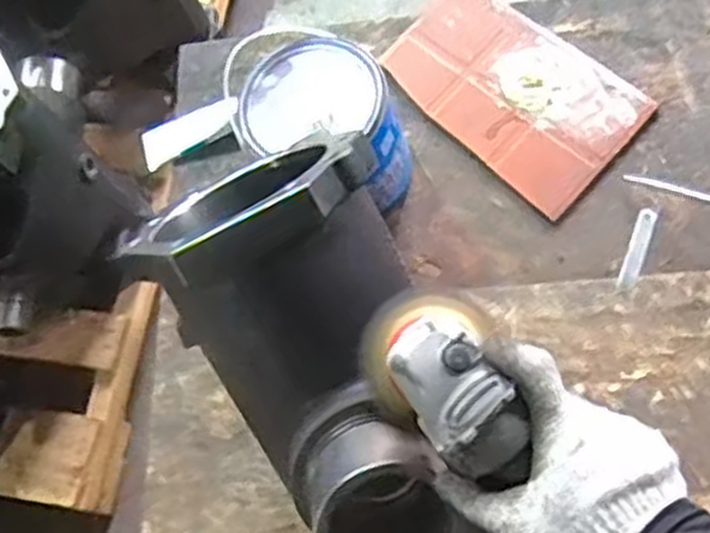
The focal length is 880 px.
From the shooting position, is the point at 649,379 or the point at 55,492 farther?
the point at 55,492

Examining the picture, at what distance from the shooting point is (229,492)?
0.949m

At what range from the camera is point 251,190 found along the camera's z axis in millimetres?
740

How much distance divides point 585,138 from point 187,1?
82.0cm

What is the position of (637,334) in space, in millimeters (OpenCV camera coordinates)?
(293, 70, 904)

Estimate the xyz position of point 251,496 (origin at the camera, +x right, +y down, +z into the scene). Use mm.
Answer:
(-109, 243, 942)

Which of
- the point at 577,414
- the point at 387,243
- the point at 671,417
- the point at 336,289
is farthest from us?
the point at 671,417

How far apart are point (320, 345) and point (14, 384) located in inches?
38.86

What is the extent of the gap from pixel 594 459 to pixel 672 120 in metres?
0.636

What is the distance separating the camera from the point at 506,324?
943 mm

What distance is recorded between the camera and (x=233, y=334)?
634 mm

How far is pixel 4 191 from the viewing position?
1331 mm

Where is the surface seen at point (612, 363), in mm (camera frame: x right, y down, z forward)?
(265, 100, 900)

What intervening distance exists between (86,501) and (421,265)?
2.452 ft

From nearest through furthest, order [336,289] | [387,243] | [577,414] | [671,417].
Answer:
[577,414], [336,289], [387,243], [671,417]

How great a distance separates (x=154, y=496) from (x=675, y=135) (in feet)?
2.300

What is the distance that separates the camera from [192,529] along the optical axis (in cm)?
94.4

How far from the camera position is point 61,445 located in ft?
4.614

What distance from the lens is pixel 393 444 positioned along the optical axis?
58.7 cm

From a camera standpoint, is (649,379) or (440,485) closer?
(440,485)

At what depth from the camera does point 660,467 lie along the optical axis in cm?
47.2

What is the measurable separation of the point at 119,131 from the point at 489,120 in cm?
82.8

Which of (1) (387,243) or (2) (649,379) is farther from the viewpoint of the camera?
(2) (649,379)
